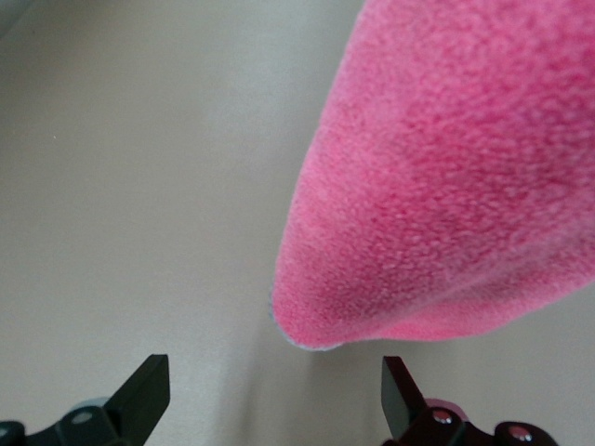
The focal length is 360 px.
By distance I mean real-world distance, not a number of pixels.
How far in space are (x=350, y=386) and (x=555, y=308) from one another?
227 mm

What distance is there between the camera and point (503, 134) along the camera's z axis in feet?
0.297

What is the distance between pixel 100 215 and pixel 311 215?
28.3 centimetres

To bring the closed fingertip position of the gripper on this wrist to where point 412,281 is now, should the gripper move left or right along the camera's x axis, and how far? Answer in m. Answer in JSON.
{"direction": "right", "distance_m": 0.052}

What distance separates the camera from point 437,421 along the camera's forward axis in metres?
0.102

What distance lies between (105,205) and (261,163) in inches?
6.34

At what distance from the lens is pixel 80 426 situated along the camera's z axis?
100 mm

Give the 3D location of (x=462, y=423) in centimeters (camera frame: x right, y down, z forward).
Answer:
(4.6, 5.6, 10.1)

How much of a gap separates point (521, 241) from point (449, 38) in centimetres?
6.3

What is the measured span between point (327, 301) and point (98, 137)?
0.343m

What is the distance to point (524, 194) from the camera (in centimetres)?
9.7

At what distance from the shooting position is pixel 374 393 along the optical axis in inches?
12.03

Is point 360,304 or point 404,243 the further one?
point 360,304

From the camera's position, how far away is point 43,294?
1.009 feet

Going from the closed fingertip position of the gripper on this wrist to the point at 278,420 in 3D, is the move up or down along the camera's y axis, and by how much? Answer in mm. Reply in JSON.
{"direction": "down", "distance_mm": 94}

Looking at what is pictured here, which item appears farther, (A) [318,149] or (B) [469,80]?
(A) [318,149]

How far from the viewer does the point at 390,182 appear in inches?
4.44

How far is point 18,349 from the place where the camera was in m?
0.288

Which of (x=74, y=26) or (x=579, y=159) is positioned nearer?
(x=579, y=159)

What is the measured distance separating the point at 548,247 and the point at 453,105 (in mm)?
65

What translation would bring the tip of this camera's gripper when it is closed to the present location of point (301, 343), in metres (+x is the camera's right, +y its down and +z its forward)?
(0.011, 0.000, 0.027)

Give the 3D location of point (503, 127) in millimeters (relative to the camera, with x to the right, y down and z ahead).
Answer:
(51, -25, 90)

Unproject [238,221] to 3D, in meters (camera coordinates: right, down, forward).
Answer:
(-0.062, -0.005, 0.359)

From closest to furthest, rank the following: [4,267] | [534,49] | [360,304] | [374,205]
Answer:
[534,49] < [374,205] < [360,304] < [4,267]

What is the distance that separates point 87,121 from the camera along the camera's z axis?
388mm

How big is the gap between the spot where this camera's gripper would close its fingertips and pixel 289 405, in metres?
0.155

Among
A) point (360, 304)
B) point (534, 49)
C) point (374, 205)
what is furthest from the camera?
point (360, 304)
